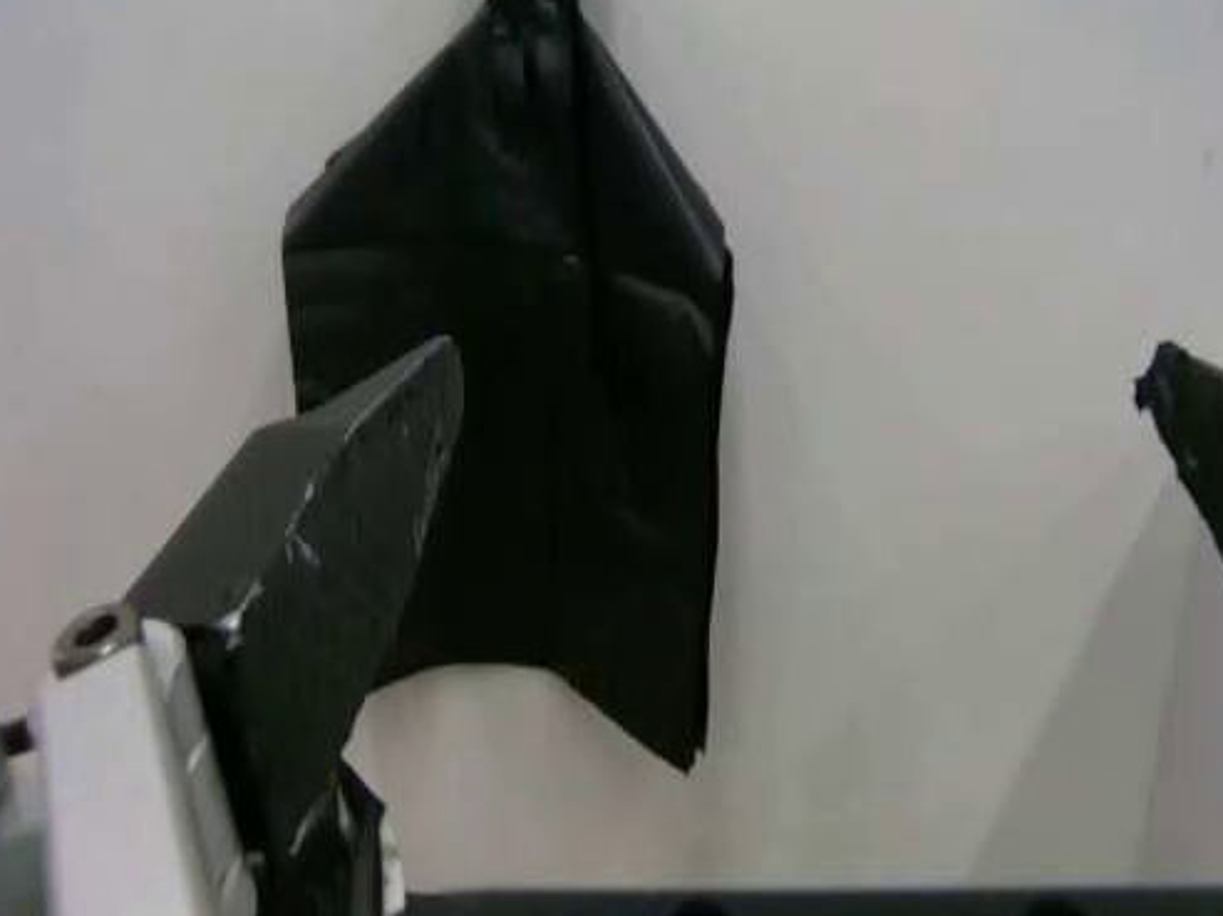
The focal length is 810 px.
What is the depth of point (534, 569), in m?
0.558
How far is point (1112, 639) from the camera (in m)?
0.591
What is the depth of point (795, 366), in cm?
56.1
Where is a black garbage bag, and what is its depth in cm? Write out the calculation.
Pixel: (514, 214)
Edges: (286, 283), (729, 309)
Size in the image = sqrt((729 - 286)**2 + (309 - 283)**2) = 444 px
Real size ~ 27.2 cm
Distance = focal length * real size / size in the image = 810 * 27.2 / 444 = 49.6 cm
